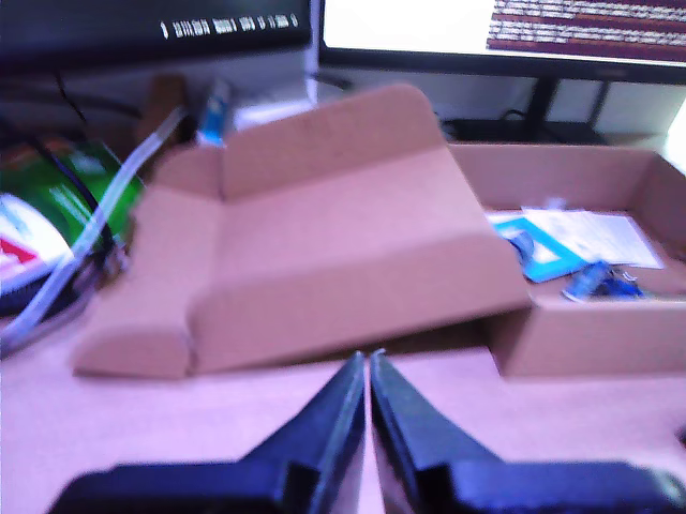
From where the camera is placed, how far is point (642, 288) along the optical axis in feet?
1.274

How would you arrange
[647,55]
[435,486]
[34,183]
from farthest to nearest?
1. [647,55]
2. [34,183]
3. [435,486]

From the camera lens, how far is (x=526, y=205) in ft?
1.514

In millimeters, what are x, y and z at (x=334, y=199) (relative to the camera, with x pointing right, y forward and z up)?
(-16, 393, 55)

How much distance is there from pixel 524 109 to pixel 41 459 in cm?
59.5

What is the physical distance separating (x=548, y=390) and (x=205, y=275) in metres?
0.246

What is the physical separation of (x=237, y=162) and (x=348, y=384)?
1.082 feet

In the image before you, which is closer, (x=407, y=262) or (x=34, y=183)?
(x=407, y=262)

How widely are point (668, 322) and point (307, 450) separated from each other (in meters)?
0.275

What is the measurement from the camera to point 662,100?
0.639 metres

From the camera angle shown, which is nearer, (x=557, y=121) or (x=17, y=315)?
(x=17, y=315)

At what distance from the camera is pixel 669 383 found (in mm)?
320

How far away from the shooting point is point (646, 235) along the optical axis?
45.3 centimetres

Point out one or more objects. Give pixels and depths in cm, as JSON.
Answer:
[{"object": "keys", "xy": [599, 283], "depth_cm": 37.7}, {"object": "box wall", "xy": [580, 337], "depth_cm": 28.3}]

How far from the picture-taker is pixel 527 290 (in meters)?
0.264

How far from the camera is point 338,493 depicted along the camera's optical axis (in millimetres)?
88

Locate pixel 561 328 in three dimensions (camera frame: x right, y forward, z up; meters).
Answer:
(0.116, 0.275, -0.035)

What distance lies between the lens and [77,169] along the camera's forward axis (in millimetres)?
430
